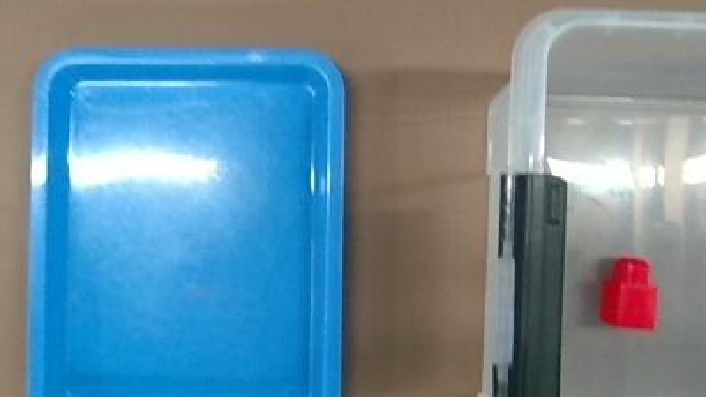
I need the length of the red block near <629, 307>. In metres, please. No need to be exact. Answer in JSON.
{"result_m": 0.06}
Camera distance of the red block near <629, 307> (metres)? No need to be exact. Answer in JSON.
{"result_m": 0.55}
